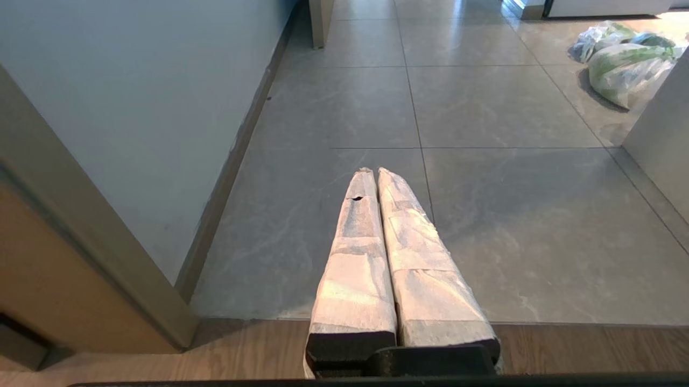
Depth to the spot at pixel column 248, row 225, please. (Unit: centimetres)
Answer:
About 96.9cm
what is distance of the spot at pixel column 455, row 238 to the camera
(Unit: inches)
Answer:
About 36.0in
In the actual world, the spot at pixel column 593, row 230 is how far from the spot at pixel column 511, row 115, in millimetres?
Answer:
About 552mm
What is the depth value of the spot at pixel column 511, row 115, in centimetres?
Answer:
About 130.3cm
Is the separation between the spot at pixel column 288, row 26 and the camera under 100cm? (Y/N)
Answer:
N
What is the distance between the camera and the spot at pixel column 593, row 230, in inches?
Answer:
About 36.2in
